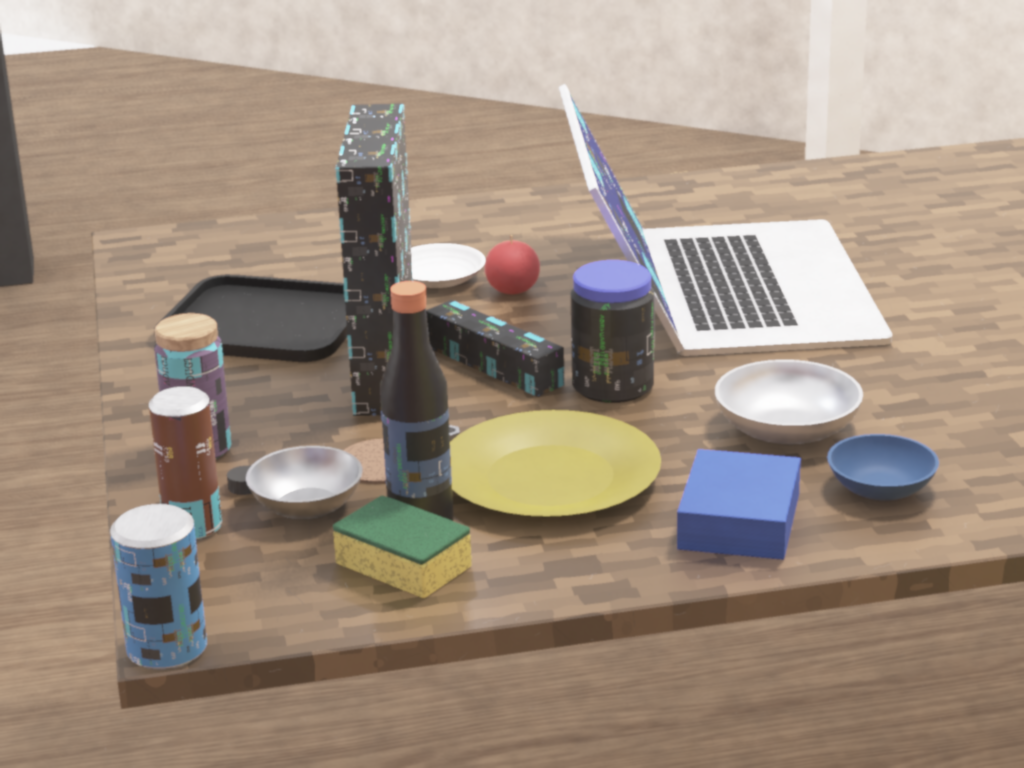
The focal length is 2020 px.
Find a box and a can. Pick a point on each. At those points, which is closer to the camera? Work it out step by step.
Box: pixel (739, 504), depth ~ 178.4 cm
Can: pixel (159, 586), depth ~ 160.9 cm
Comparison: 160.9 < 178.4
Closer: can
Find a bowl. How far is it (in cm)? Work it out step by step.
Pixel: (304, 480)
Edges: (247, 482), (358, 482)
Span in pixels = 358 - 247 = 111 px
Real span ~ 10.3 cm
Depth = focal length * real span / span in pixels = 2020 * 10.3 / 111 = 187.4 cm
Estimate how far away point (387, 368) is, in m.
1.780
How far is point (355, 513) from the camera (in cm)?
178.9
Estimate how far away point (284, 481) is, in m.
1.906
